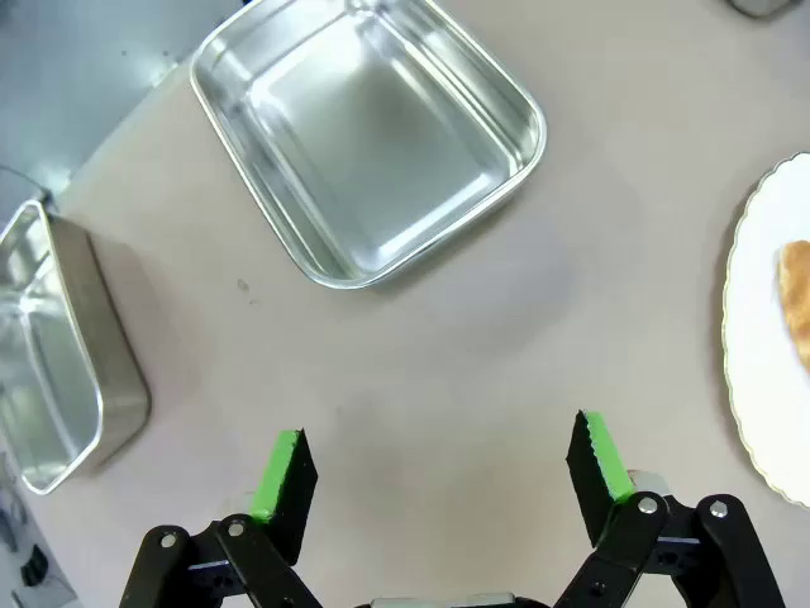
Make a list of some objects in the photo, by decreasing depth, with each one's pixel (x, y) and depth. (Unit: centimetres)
metal loaf pan: [74, 390], 28.0 cm
metal loaf pan: [367, 134], 25.1 cm
white plate: [768, 383], 19.2 cm

